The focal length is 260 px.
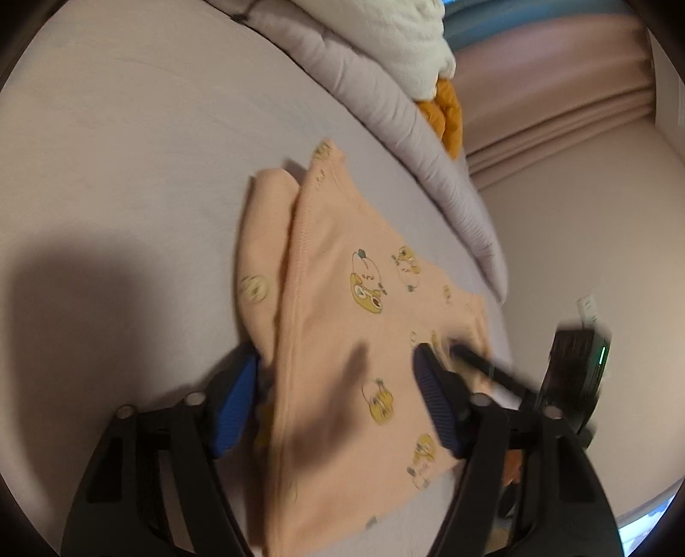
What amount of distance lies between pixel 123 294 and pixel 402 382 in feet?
0.618

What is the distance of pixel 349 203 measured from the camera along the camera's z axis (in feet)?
0.700

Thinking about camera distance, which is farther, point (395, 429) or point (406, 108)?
point (406, 108)

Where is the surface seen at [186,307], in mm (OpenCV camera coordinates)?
(-69, 13, 101)

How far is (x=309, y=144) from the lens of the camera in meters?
0.228

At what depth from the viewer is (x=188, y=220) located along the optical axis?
11.4cm

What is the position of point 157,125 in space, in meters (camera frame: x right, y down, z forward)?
(-0.110, -0.091, 0.106)

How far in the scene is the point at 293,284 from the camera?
5.24 inches

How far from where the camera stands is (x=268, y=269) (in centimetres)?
13.0

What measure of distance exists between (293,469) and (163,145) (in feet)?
0.597

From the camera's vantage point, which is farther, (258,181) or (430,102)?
(430,102)

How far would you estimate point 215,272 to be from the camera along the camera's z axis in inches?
4.66

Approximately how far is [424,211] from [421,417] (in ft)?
1.196

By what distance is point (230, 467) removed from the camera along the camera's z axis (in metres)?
0.086

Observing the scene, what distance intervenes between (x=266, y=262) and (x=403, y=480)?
18.3 cm

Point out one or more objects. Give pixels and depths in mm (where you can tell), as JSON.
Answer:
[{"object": "lilac bed sheet", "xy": [128, 150]}, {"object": "small peach garment", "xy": [342, 325], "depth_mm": 160}]

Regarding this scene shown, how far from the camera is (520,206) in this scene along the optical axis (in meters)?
1.217

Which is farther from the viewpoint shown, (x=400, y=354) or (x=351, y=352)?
(x=400, y=354)
